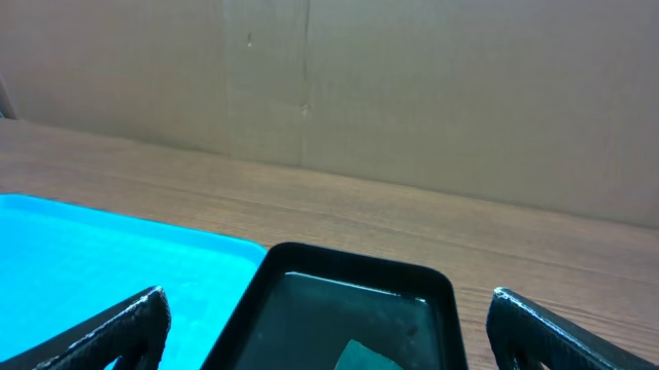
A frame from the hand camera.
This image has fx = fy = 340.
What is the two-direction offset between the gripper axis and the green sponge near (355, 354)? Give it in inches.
right: 0.9 / down: 6.8

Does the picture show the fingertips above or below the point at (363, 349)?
above

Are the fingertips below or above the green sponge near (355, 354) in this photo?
above

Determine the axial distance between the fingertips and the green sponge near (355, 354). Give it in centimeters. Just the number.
12.1

